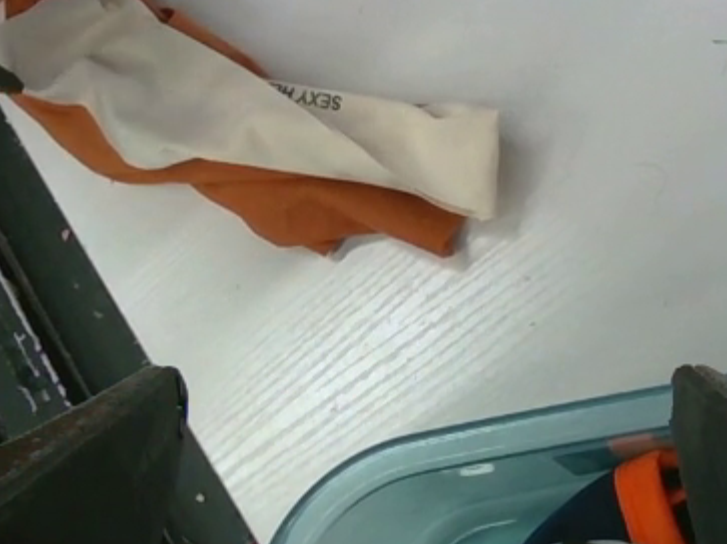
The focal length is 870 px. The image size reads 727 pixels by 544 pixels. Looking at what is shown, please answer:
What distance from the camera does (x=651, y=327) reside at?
36.3 centimetres

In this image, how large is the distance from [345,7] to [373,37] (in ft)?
0.081

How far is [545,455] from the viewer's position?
29.7 cm

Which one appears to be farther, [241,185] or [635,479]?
[241,185]

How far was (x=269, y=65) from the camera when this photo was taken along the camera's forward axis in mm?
459

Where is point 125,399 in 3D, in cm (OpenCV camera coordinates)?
(-3.4, 1.8, 12.6)

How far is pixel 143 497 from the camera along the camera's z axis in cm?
13.1

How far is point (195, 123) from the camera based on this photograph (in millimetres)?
418

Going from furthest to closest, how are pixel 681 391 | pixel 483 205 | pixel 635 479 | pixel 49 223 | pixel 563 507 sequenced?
1. pixel 49 223
2. pixel 483 205
3. pixel 563 507
4. pixel 635 479
5. pixel 681 391

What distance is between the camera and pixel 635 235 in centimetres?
37.3

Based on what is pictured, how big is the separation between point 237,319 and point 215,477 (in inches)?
3.07

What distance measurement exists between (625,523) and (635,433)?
0.044 m

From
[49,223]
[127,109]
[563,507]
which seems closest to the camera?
[563,507]

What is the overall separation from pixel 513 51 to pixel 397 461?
213mm

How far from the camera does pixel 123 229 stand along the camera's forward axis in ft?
1.533

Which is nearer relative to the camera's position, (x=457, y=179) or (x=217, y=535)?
(x=457, y=179)

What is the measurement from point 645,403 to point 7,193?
38.3 centimetres

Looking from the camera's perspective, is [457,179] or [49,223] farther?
[49,223]

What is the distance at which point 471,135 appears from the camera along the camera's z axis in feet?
1.225

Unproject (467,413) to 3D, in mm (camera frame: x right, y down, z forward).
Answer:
(47, 63, 382)

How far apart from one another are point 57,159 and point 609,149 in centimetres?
30.0

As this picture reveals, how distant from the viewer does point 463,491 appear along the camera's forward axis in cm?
33.9

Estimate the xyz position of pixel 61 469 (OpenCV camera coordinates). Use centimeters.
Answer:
(-3.5, 2.3, 10.4)
